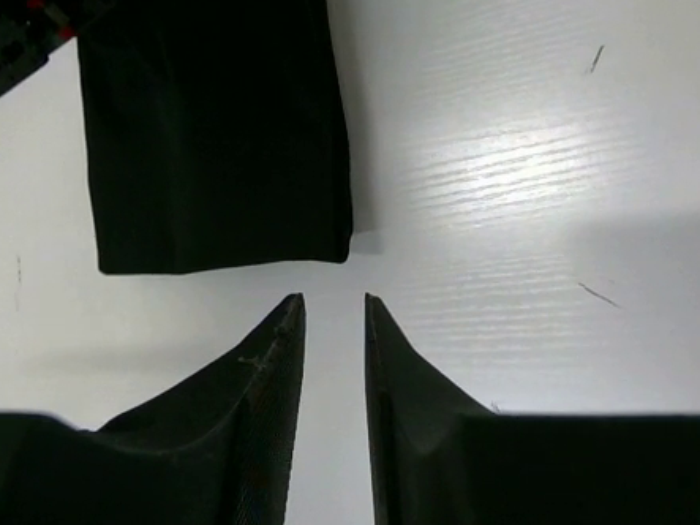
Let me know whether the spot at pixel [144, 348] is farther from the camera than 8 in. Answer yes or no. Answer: Yes
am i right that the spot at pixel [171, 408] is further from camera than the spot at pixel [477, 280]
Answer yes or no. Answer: No
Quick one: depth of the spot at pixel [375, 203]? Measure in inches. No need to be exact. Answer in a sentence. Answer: From where the picture was taken, the spot at pixel [375, 203] is about 12 in away.
